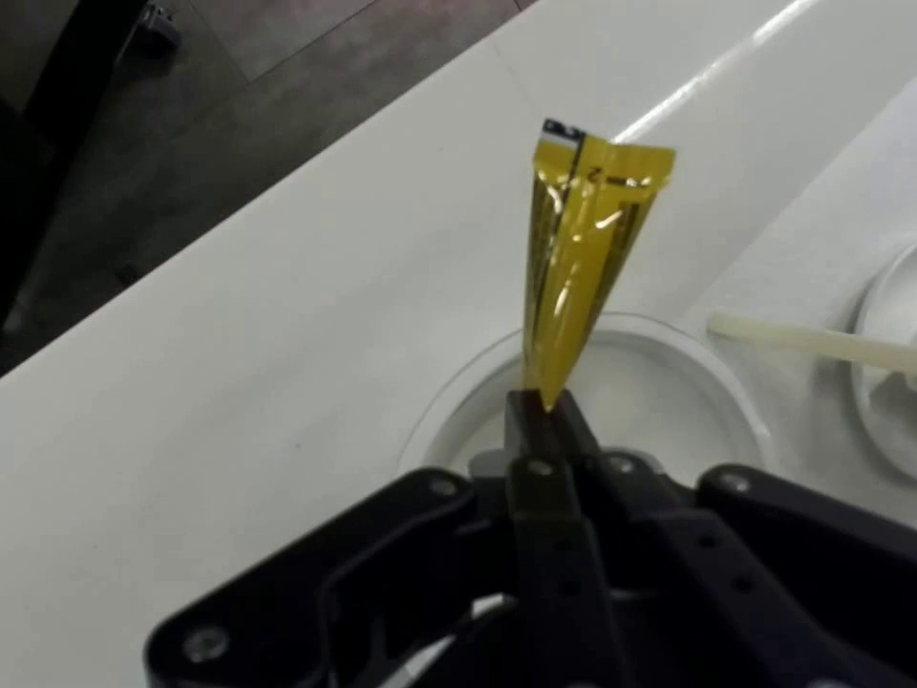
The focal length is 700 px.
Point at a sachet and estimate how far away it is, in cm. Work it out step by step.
Location: (590, 240)
Opposite edges: (542, 404), (608, 142)
Apparent span = √((608 - 542)² + (404 - 142)²) = 270 px
Physical span ≈ 5.7 cm
Depth = focal length · physical span / apparent span = 700 · 5.7 / 270 = 14.8 cm
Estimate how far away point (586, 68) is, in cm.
28.3
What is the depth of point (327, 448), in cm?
26.7
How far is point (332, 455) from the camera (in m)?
0.268
